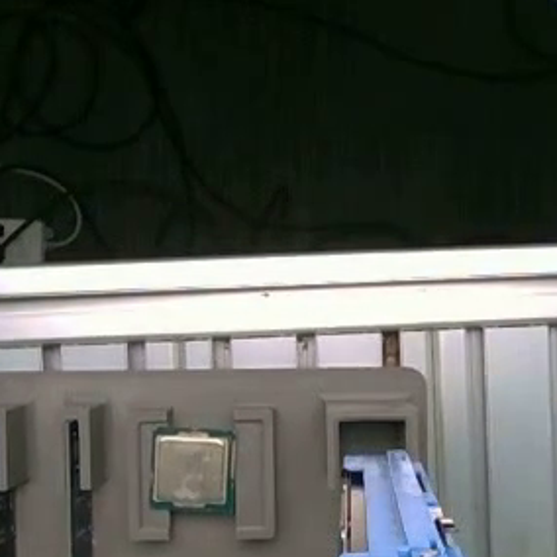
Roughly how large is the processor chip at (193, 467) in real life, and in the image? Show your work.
True span ≈ 3.6 cm
Endpoints: (191, 510), (195, 429)
Span in the image = sqrt((195 - 191)^2 + (510 - 429)^2) = 81 px
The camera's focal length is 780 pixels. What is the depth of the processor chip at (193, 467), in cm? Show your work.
Depth = focal length * true span / span in the image = 780 * 3.6 / 81 = 34.7 cm
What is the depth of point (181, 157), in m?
1.197
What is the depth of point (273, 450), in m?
0.351
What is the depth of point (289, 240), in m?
1.204
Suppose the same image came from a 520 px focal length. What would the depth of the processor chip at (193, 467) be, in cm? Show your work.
Depth = focal length * true span / span in the image = 520 * 3.6 / 81 = 23.1 cm
